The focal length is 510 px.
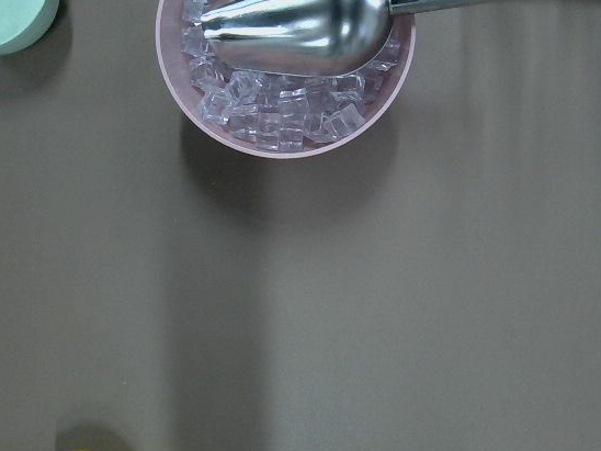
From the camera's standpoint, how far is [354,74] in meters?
0.41

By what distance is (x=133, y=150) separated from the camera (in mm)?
483

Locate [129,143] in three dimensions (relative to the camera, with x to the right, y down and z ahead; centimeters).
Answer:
(-16.2, -7.8, 48.4)

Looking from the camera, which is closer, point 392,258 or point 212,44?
point 212,44

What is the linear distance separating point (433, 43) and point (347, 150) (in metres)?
0.13

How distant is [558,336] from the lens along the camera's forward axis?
455 mm

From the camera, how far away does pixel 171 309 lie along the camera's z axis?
0.47 metres

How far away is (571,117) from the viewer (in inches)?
18.31

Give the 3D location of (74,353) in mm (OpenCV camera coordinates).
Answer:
(-211, 120, 475)

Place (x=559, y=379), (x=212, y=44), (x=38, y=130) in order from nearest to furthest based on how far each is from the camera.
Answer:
1. (x=212, y=44)
2. (x=559, y=379)
3. (x=38, y=130)

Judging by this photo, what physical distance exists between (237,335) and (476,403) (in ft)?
0.74

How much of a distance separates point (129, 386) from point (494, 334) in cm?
33.7

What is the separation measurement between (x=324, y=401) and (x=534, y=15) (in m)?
0.41

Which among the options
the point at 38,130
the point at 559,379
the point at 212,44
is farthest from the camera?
the point at 38,130

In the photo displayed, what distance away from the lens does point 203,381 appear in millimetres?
468

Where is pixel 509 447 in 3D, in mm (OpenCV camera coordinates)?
(187, 199, 452)

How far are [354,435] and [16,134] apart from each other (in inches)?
16.76

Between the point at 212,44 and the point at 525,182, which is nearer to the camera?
the point at 212,44

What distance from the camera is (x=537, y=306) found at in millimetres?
458

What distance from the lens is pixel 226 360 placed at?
0.47 metres

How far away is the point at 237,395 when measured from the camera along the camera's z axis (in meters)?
0.47

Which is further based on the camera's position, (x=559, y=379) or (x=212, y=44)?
(x=559, y=379)

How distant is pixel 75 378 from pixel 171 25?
1.073 feet
